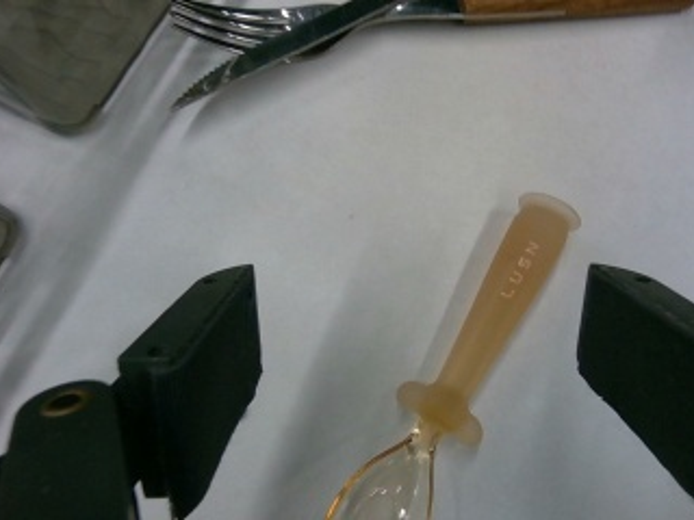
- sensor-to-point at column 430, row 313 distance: 15 cm
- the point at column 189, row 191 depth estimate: 16 cm
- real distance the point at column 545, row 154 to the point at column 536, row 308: 6 cm
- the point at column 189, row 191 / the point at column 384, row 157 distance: 7 cm
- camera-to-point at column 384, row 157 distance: 17 cm
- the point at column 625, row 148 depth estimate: 17 cm
